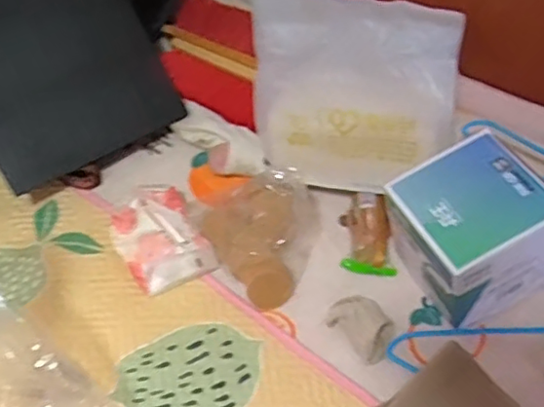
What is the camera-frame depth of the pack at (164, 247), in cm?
70.6
